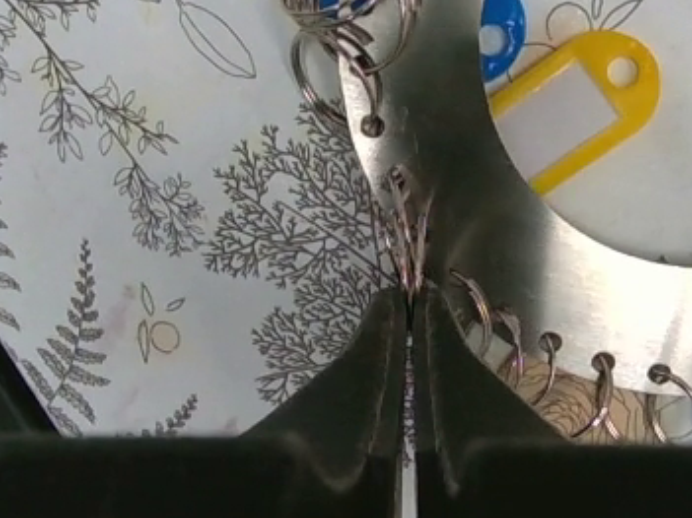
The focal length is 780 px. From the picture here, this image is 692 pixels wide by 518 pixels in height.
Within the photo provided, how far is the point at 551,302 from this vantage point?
15.4cm

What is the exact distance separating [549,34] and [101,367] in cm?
12.6

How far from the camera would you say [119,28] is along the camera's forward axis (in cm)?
16.5

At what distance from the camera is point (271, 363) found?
0.586 feet

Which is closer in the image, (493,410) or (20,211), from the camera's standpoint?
(493,410)

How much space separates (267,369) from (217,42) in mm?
73

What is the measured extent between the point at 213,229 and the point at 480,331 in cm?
6.2

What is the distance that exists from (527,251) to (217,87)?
0.073m

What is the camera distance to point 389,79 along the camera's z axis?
0.487ft

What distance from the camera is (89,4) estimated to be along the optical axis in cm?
16.5

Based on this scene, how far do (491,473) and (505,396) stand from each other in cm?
6.0

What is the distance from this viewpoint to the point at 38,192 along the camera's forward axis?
0.179m

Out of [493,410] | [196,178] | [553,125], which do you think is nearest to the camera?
[493,410]

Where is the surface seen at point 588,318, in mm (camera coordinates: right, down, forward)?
(49, 12, 153)

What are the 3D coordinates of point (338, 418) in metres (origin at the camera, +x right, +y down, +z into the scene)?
(-0.001, 0.017, 0.086)

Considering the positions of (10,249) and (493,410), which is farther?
(10,249)

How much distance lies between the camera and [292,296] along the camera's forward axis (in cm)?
17.3

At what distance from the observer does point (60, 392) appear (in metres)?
0.193

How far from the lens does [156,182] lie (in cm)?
17.2

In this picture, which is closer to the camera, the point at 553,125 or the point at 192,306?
the point at 553,125

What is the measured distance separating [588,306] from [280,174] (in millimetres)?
69

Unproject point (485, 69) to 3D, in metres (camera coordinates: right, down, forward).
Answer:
(0.027, -0.037, 0.148)

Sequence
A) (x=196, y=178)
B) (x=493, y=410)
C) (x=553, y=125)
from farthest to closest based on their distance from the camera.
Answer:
(x=196, y=178)
(x=553, y=125)
(x=493, y=410)
